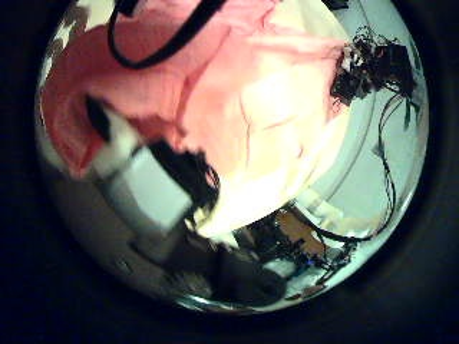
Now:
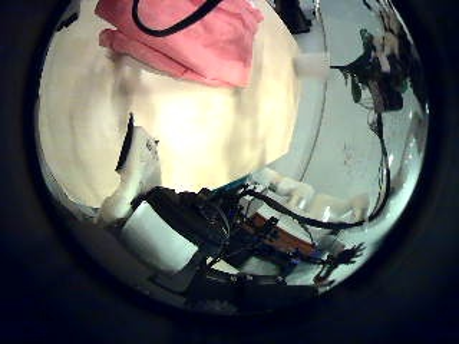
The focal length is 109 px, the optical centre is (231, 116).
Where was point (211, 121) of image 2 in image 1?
[257, 193]
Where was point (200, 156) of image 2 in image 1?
[247, 212]
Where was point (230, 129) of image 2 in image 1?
[276, 188]
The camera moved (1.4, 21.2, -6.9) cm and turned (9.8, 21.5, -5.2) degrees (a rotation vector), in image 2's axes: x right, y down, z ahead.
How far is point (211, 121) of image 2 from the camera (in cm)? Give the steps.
Same point in image 1: (257, 193)
Lens distortion: too large to triangulate
Depth by eye ~ 26.3 cm
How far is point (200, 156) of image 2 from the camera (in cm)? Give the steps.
Same point in image 1: (247, 212)
Lens distortion: too large to triangulate
Depth by eye ~ 26.0 cm
